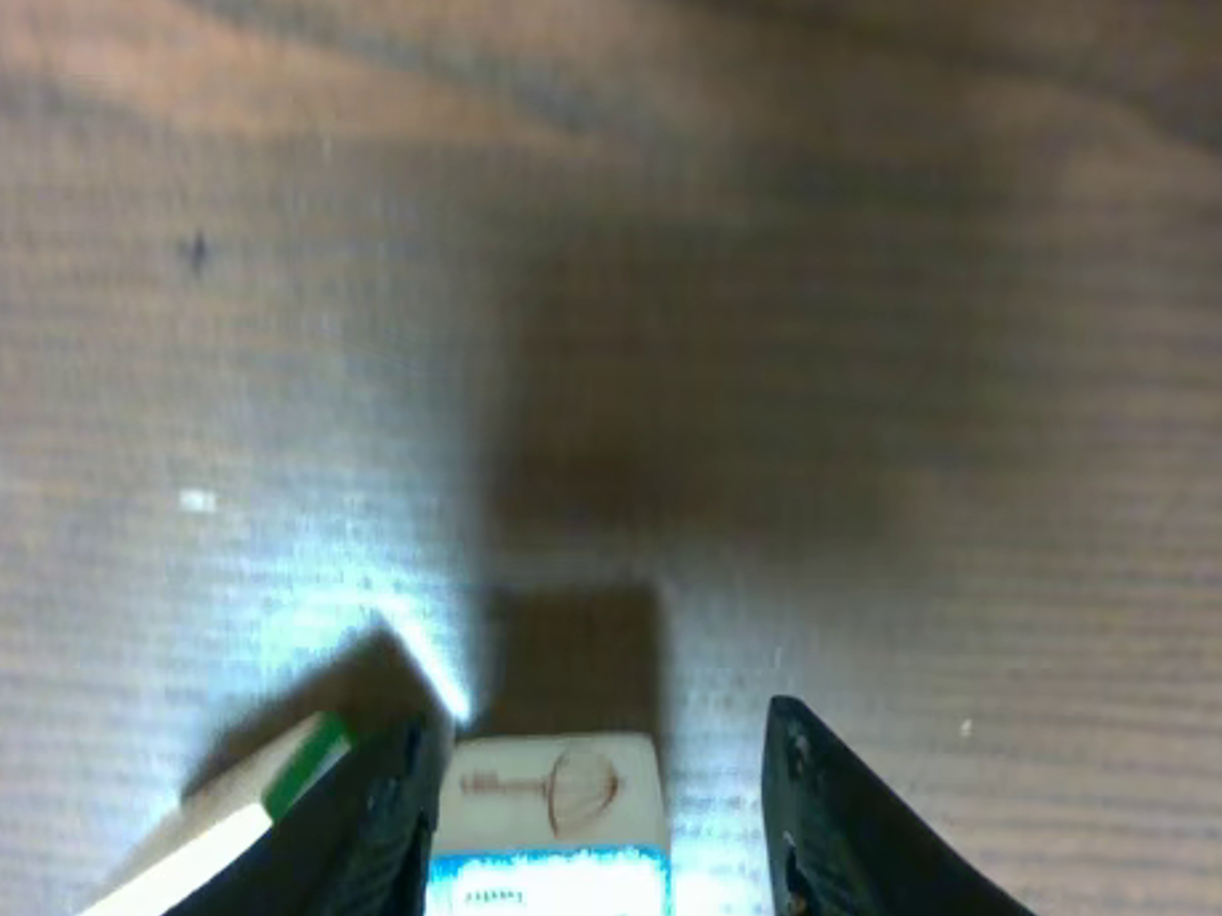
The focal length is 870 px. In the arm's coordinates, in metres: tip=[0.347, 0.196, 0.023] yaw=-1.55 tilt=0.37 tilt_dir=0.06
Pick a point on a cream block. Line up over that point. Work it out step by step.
Cream block: at (552, 832)
Going straight down, the gripper lands at: (585, 686)
Gap right in the image ≈ -0.003 m
Gap up in the image ≈ -0.009 m
Image right, in the arm's axes = (cos(yaw), sin(yaw)) = (cos(-1.55), sin(-1.55)) = (0.021, -1.000)
Image up, in the arm's axes = (-sin(yaw), cos(yaw)) = (1.000, 0.021)
Move = gap right * image right + gap up * image up = -0.003 * (0.021, -1.000) + (-0.009) * (1.000, 0.021) = (-0.009, 0.003) m
New position = tip + move = (0.347, 0.196) + (-0.009, 0.003) = (0.338, 0.199) m
Length of the move = sqrt((-0.009)^2 + 0.003^2) = 0.009 m
Already lined up (within 0.02 m)? 0.009 < 0.02, so yes
